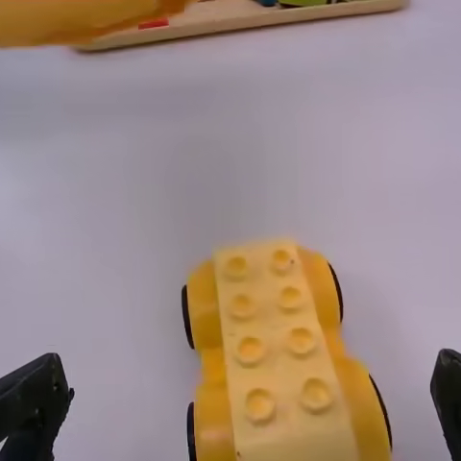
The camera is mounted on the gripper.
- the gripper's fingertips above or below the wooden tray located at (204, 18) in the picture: below
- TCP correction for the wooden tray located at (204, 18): 5.0 cm to the left, 10.8 cm up
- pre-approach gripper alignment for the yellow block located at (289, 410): 1.1 cm to the right, 1.8 cm down
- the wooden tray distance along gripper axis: 40.9 cm
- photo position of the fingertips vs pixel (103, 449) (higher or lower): higher
